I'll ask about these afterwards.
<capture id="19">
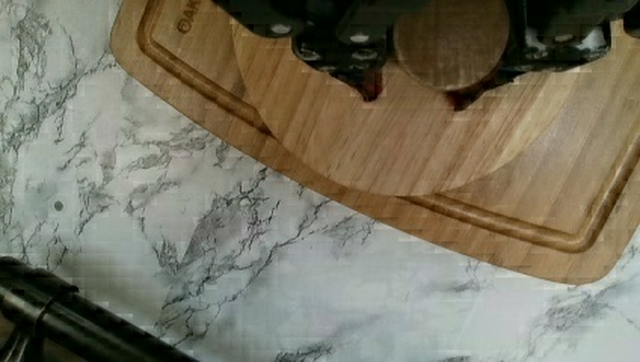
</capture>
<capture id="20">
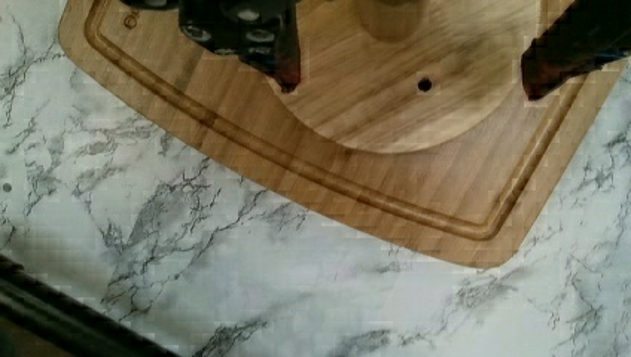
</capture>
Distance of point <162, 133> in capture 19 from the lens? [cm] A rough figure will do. The distance from the camera to point <162, 133> in capture 19 comes out to 28 centimetres.
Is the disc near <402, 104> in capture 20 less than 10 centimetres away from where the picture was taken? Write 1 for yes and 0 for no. 0
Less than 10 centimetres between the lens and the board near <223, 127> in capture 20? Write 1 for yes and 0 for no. 0
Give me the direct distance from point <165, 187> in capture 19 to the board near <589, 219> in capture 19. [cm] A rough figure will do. The 3D distance between point <165, 187> in capture 19 and the board near <589, 219> in capture 19 comes to 23 centimetres.
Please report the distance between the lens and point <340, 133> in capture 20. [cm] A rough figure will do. The depth of point <340, 133> in capture 20 is 24 centimetres.
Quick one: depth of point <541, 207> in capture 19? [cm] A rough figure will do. Measured from the camera, point <541, 207> in capture 19 is 23 centimetres away.
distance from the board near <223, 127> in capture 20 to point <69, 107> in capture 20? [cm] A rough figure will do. The straight-line distance between the board near <223, 127> in capture 20 and point <69, 107> in capture 20 is 11 centimetres.
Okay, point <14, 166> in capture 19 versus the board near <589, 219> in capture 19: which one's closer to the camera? Out of point <14, 166> in capture 19 and the board near <589, 219> in capture 19, closest to the camera is the board near <589, 219> in capture 19.
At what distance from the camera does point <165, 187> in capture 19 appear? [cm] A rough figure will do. The estimated depth of point <165, 187> in capture 19 from the camera is 28 centimetres.
